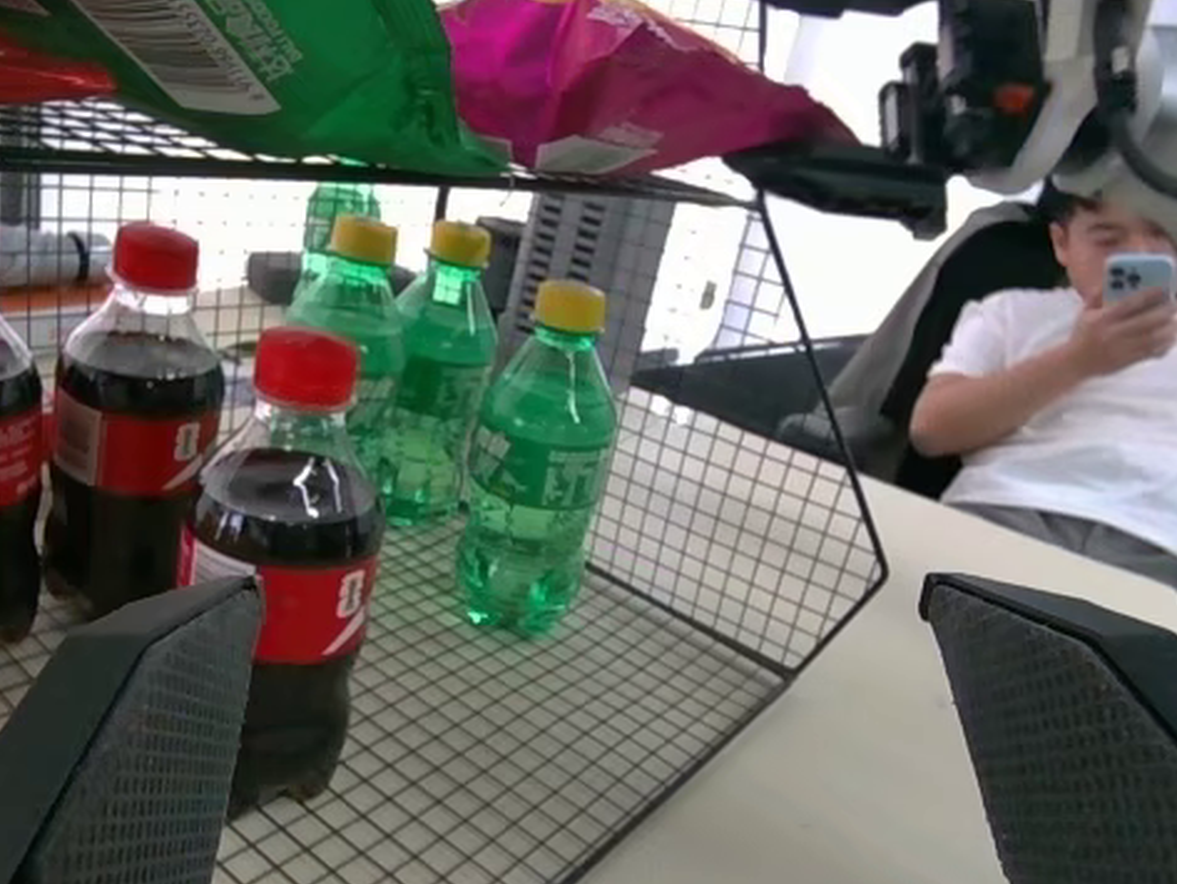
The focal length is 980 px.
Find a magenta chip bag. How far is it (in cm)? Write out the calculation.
Pixel: (581, 80)
Edges: (635, 0), (660, 167)
Apparent size = sqrt((660 - 635)^2 + (167 - 0)^2) = 169 px
Actual size ≈ 5.3 cm
Depth = focal length * actual size / apparent size = 980 * 5.3 / 169 = 30.7 cm
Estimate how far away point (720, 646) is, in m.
0.481
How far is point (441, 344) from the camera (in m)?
0.475
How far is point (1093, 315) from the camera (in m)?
1.049
